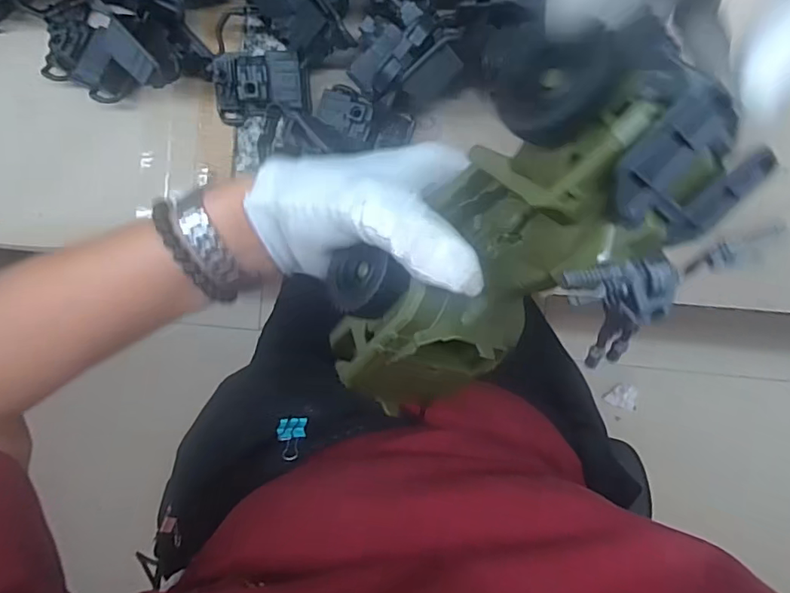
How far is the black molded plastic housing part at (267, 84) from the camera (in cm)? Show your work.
Edges: (214, 88), (308, 88)
Physical span ~ 6.7 cm
Span in pixels = 308 - 214 = 94 px
Focal length ~ 530 px
Depth = focal length * physical span / span in pixels = 530 * 6.7 / 94 = 37.8 cm
